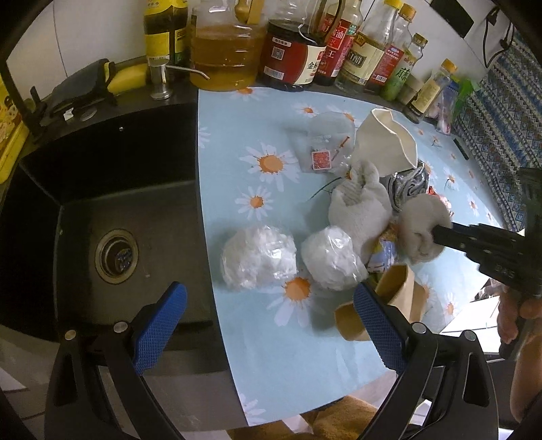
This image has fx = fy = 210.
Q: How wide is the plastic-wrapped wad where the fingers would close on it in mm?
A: 55 millimeters.
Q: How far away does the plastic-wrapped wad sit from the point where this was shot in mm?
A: 138 millimeters.
